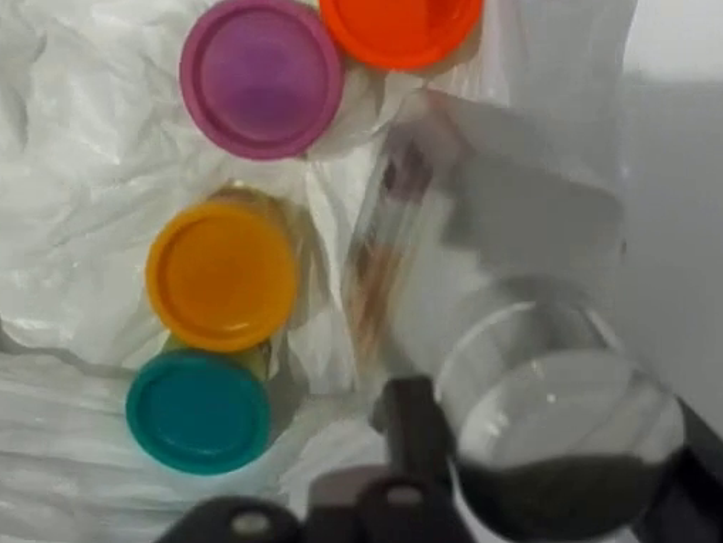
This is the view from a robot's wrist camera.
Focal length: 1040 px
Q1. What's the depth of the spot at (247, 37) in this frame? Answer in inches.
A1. about 12.7 in

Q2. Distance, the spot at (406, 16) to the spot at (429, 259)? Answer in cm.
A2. about 15.7 cm

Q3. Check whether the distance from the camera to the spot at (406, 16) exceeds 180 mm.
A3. yes

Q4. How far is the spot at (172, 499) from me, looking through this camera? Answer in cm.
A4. about 36.9 cm

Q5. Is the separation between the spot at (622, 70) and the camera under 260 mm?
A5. no

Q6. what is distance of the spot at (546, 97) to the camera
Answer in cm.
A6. about 32.6 cm

